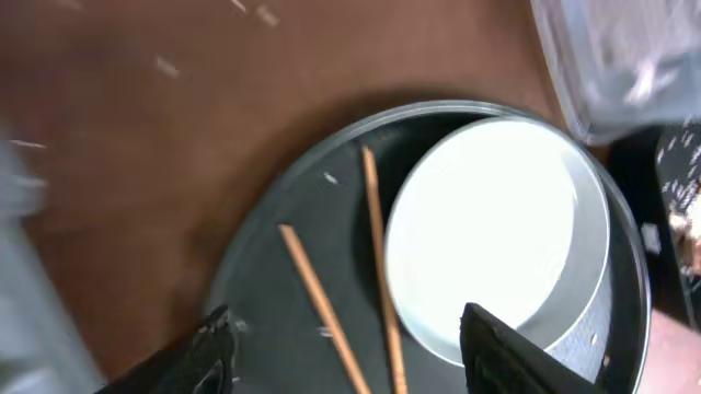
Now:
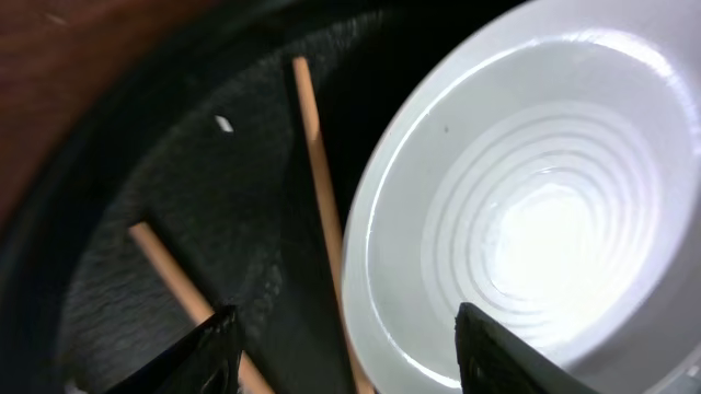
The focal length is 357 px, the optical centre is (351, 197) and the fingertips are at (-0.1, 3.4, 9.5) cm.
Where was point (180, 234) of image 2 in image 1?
[304, 232]
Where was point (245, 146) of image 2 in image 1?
[340, 189]
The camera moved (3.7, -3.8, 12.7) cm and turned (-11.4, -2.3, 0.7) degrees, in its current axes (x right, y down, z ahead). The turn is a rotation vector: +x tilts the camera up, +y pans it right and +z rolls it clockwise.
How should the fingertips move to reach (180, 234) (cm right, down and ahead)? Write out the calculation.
In image 1: (304, 232)
Lens distortion: small
With the camera's turn undone = (304, 232) rotated by (11.4, 2.3, -0.7) degrees = (319, 161)
Disparity in x = 319 − 180 = 139 px
Pixels from centre = 319 − 351 = -32 px
Depth = (focal length × move right − pixels from centre × move ahead) ÷ disparity = (357 × 3.7 − (-32) × 12.7) ÷ 139 = (1320.9 − (-406.4)) ÷ 139 = 1727.3 ÷ 139 = 12.4 cm
Right of the camera = (x − centre x) × depth ÷ focal length = (180 − 351) × 12.4 ÷ 357 = -5.9 cm
Down from the camera = (y − centre y) × depth ÷ focal length = (234 − 197) × 12.4 ÷ 357 = 1.3 cm
Offset = (right, down, depth) − fingertips = (-5.9, 1.3, 12.4) − (-0.1, 3.4, 9.5) = (-5.8, -2.1, 2.9) cm
Would closing now pinch that exact spot? no
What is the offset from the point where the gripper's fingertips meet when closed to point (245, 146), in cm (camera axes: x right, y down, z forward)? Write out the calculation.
In image 1: (340, 189)
Lens distortion: small
With the camera's turn undone = (340, 189) rotated by (11.4, 2.3, -0.7) degrees = (354, 117)
Disparity in x = 354 − 245 = 109 px
Pixels from centre = 354 − 351 = 3 px
Depth = (focal length × move right − pixels from centre × move ahead) ÷ disparity = (357 × 3.7 − 3 × 12.7) ÷ 109 = (1320.9 − 38.1) ÷ 109 = 1282.8 ÷ 109 = 11.8 cm
Right of the camera = (x − centre x) × depth ÷ focal length = (245 − 351) × 11.8 ÷ 357 = -3.5 cm
Down from the camera = (y − centre y) × depth ÷ focal length = (146 − 197) × 11.8 ÷ 357 = -1.7 cm
Offset = (right, down, depth) − fingertips = (-3.5, -1.7, 11.8) − (-0.1, 3.4, 9.5) = (-3.4, -5.1, 2.3) cm
Would closing now pinch that exact spot? no
